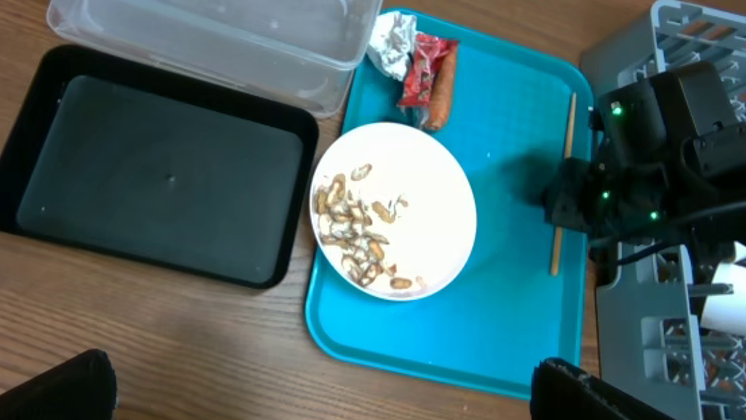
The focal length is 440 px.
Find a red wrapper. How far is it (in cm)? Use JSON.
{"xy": [433, 47], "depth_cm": 50.2}
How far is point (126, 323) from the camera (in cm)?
40.5
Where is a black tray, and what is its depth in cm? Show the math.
Pixel: (154, 165)
Edges: (12, 132), (301, 201)
Size in the image = √((301 − 12)² + (201 − 132)²) = 297 px
Actual size ≈ 27.5 cm
Depth = focal length × actual size / size in the image = 440 × 27.5 / 297 = 40.7 cm
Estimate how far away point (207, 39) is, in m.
0.415
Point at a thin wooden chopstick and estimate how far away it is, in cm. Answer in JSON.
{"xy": [571, 123], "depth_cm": 54.8}
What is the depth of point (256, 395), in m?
0.413
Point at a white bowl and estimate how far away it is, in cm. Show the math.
Pixel: (418, 172)
Edges: (392, 123), (392, 299)
Size in the image = 299 − 123 = 176 px
Actual size ≈ 18.4 cm
Depth = focal length × actual size / size in the image = 440 × 18.4 / 176 = 46.0 cm
